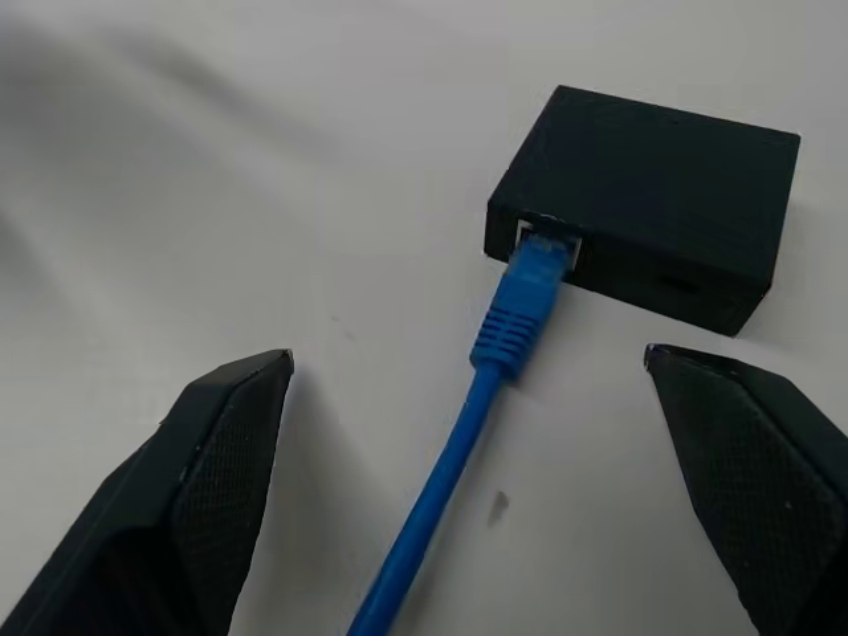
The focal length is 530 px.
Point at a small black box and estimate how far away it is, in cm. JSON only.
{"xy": [676, 244], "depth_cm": 10.1}
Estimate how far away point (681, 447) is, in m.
0.085
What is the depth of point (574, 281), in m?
0.119
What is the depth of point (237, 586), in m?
0.072
